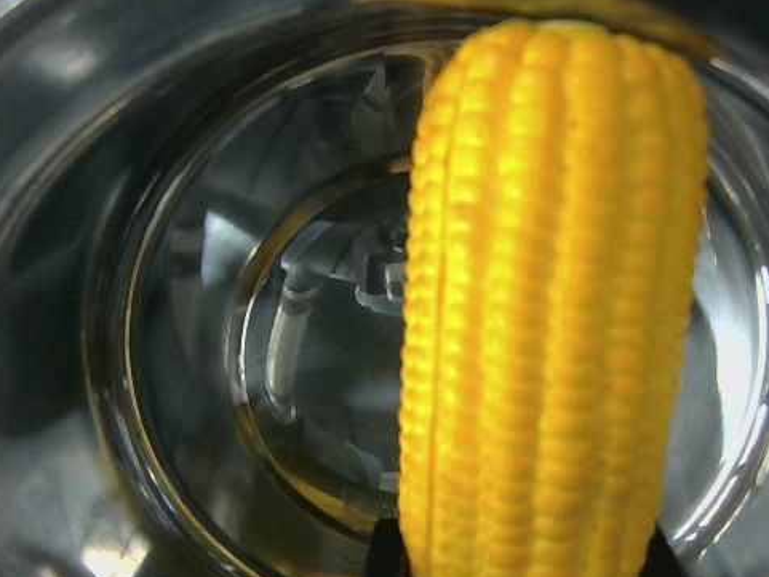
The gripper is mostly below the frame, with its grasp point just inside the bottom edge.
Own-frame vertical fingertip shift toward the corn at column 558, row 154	up
